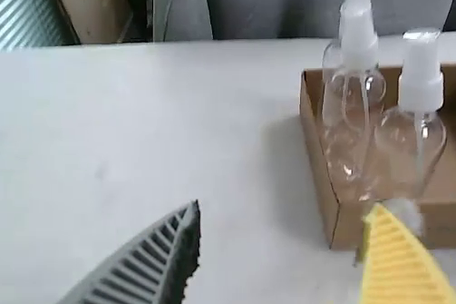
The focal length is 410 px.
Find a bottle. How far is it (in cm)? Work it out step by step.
Position in the image: (354, 93)
Opposite edges: (324, 79), (384, 81)
Span in pixels = √((384 - 324)² + (81 - 79)²) = 60 px
Actual span ≈ 4.2 cm
Distance from the camera = focal length × actual span / span in pixels = 410 × 4.2 / 60 = 28.7 cm
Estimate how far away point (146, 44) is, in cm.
52.4
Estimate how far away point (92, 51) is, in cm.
52.0
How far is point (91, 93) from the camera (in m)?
0.450
